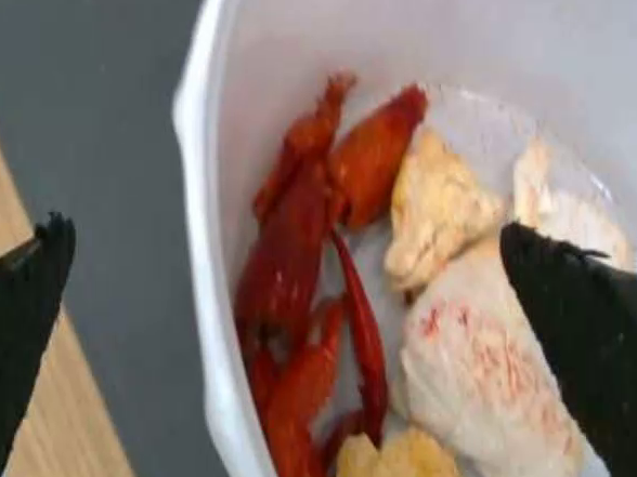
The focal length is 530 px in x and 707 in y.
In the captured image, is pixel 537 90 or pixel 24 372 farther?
pixel 537 90

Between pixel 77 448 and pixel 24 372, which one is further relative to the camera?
pixel 77 448

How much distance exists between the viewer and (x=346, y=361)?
0.637 feet

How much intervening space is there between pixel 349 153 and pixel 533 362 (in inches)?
3.29

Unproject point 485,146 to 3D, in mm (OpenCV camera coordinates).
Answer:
(68, -28, 227)

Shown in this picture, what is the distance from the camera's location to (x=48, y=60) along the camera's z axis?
21.3cm

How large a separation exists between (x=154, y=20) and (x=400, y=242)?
0.13m

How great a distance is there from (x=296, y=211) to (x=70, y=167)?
0.309ft

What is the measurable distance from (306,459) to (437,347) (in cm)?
5.4

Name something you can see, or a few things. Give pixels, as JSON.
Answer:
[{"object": "rim wall", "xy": [221, 204]}]

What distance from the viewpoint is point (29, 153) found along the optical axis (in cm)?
19.8

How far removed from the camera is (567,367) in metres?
0.11

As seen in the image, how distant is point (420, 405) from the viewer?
189 millimetres

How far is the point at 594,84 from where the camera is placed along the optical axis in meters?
0.22

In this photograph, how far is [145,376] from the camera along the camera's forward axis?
0.616 ft

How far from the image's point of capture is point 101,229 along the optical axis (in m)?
0.20

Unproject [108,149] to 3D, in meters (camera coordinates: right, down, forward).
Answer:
(-0.087, -0.028, 0.209)
